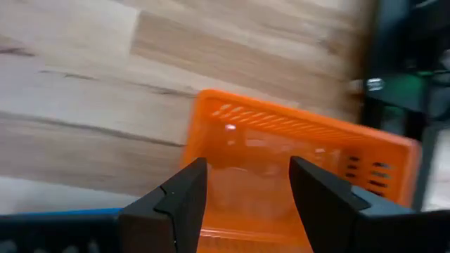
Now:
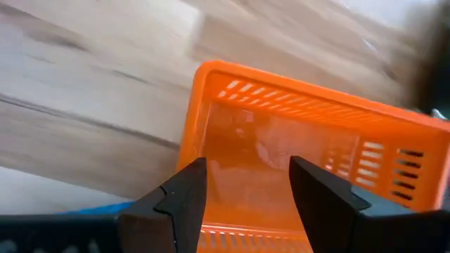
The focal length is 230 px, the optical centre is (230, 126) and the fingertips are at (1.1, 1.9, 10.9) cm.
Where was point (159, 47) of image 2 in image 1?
[101, 45]
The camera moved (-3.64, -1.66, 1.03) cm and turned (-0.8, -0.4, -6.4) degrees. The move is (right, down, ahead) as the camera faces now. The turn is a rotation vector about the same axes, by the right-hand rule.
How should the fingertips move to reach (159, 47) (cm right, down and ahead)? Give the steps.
In image 1: (101, 45)
Lens distortion: small
Corrected for the turn = (101, 45) rotated by (0.8, 0.4, 6.4) degrees = (112, 28)
Shift in x = 112 - 159 = -47 px
Pixels from centre = 112 - 230 = -118 px
Depth = (focal length * move right - pixels from centre * move ahead) / shift = (230 * (-3.64) - (-118) * 1.03) / (-47) = (-837.2 - (-121.54)) / (-47) = -715.66 / (-47) = 15.2 cm
Right of the camera = (x - centre x) * depth / focal length = (159 - 230) * 15.2 / 230 = -4.7 cm
Down from the camera = (y - centre y) * depth / focal length = (47 - 126) * 15.2 / 230 = -5.2 cm
From the fingertips = (right, down, depth) - fingertips = (-4.7, -5.2, 15.2) - (1.1, 1.9, 10.9) = (-5.8, -7.1, 4.3) cm
Between the fingers? no
